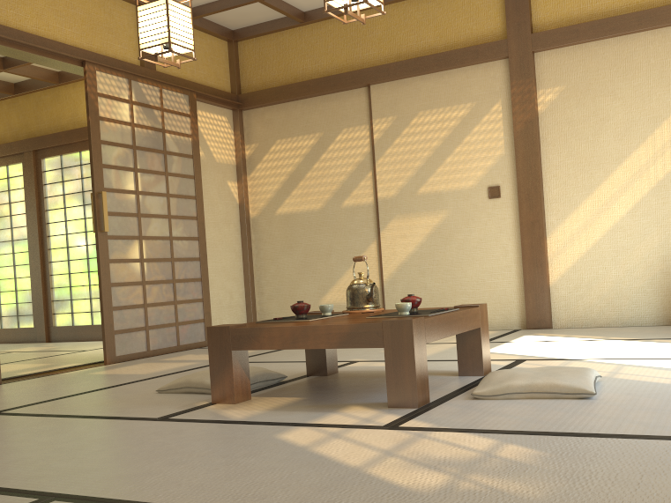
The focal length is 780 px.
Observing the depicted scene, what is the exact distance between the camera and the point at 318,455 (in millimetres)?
2345

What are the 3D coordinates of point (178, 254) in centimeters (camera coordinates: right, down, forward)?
(-133, 2, 661)

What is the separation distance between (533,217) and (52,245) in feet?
18.1

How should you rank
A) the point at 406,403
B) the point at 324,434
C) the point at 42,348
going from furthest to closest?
the point at 42,348, the point at 406,403, the point at 324,434

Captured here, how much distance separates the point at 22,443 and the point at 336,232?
465 centimetres

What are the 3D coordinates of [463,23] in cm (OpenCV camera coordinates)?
(107, -191, 667)

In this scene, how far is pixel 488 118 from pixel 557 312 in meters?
1.70

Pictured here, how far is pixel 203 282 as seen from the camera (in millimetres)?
6861

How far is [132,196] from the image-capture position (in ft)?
20.2

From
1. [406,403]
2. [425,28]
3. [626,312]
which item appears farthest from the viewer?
[425,28]

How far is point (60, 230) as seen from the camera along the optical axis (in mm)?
8895

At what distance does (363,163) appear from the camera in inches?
281

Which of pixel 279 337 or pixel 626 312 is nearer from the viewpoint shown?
pixel 279 337

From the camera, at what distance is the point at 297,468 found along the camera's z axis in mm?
2207

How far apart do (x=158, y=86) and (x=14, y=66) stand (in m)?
2.40

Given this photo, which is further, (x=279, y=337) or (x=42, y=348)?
(x=42, y=348)

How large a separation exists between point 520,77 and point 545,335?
2104 mm

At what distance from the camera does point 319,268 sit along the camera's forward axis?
289 inches

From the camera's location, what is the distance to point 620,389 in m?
3.17

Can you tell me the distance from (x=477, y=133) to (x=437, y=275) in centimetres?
124

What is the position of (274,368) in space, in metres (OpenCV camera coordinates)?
(-0.37, 0.72, 4.74)

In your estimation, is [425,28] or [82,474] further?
[425,28]

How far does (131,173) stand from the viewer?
617cm
